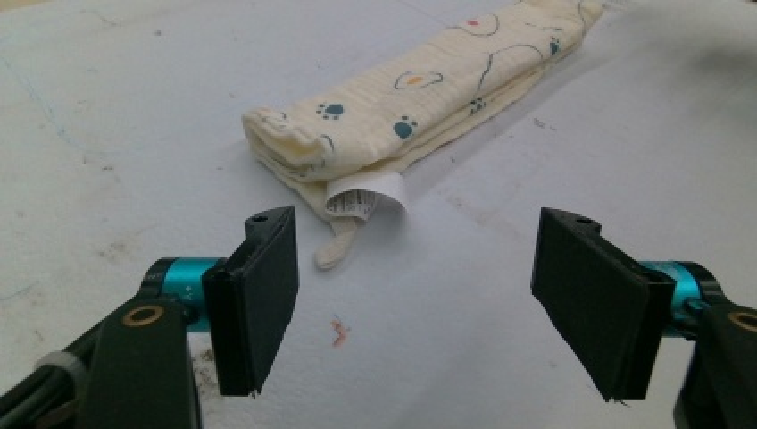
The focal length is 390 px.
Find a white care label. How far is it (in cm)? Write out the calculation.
Location: (356, 192)
Opposite edges: (366, 172), (366, 218)
Apparent span = 218 - 172 = 46 px
Real span: about 2.1 cm
Distance = focal length * real span / apparent span = 390 * 2.1 / 46 = 17.8 cm
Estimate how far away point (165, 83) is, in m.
0.250
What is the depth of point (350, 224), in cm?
18.2
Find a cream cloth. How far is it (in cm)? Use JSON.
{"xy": [379, 120], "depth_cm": 19.8}
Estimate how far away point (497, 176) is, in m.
0.218
